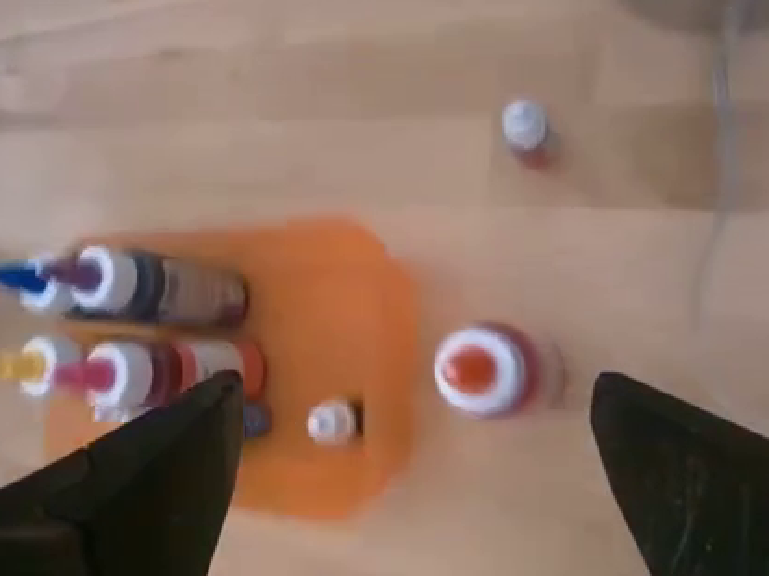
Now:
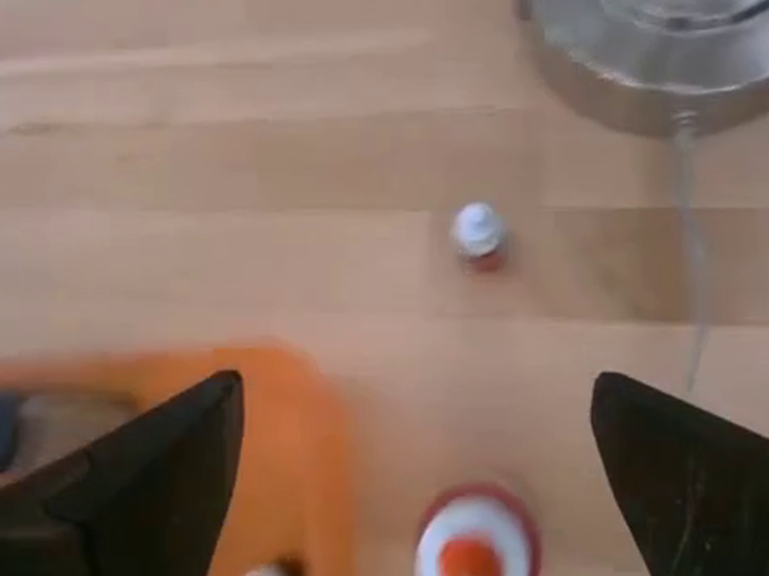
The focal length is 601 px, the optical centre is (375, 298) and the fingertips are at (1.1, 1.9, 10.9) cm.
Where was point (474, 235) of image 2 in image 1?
[516, 130]
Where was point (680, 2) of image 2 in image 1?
out of view
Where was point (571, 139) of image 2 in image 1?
[626, 42]
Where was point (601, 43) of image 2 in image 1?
out of view
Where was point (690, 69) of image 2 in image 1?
out of view
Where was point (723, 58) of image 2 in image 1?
out of view
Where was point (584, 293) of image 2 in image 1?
[623, 184]
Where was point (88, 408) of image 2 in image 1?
[206, 271]
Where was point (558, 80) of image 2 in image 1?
out of view
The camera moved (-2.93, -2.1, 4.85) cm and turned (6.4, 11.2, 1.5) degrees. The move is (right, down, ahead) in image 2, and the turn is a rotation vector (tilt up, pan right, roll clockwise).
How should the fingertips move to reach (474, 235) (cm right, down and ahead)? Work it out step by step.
In image 1: (516, 130)
Lens distortion: small
Without the rotation = (516, 130) rotated by (-6.4, -11.2, -1.5) degrees = (391, 202)
Disparity in x = 391 − 474 = -83 px
Pixels from centre = 391 − 375 = 16 px
Depth = (focal length × move right − pixels from centre × move ahead) ÷ disparity = (601 × (-2.93) − 16 × 4.85) ÷ (-83) = (-1760.93 − 77.6) ÷ (-83) = -1838.53 ÷ (-83) = 22.2 cm
Right of the camera = (x − centre x) × depth ÷ focal length = (474 − 375) × 22.2 ÷ 601 = 3.7 cm
Down from the camera = (y − centre y) × depth ÷ focal length = (235 − 298) × 22.2 ÷ 601 = -2.3 cm
Offset = (right, down, depth) − fingertips = (3.7, -2.3, 22.2) − (1.1, 1.9, 10.9) = (2.6, -4.2, 11.3) cm
Between the fingers? no
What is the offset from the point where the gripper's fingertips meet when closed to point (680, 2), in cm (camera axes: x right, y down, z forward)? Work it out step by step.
In image 1: out of view, so can't triangulate
Depth ≈ 22.9 cm
Right of the camera ≈ 11.8 cm
Down from the camera ≈ -11.4 cm
Offset = (right, down, depth) − fingertips = (11.8, -11.4, 22.9) − (1.1, 1.9, 10.9) = (10.7, -13.3, 12.0) cm
Between the fingers? no
